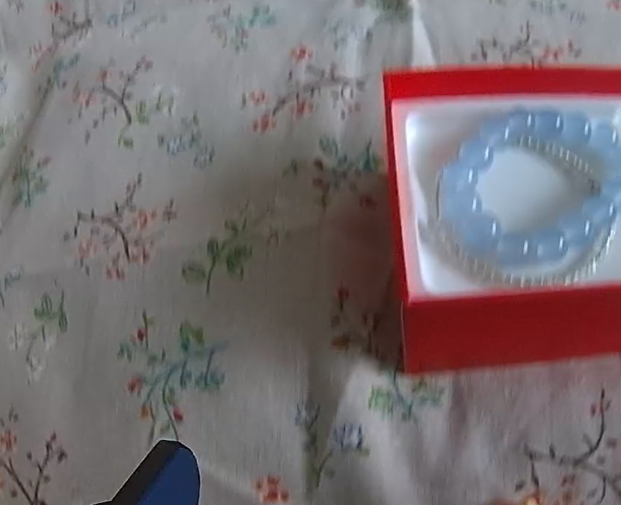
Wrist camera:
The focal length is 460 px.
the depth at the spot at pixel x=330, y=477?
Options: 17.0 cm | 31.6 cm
17.0 cm
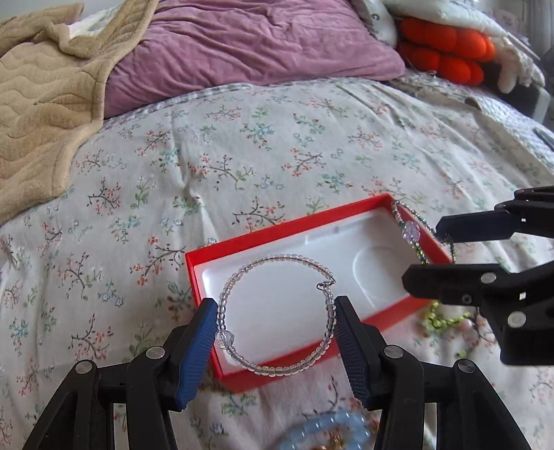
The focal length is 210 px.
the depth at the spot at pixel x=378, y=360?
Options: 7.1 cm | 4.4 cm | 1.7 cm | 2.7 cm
7.1 cm
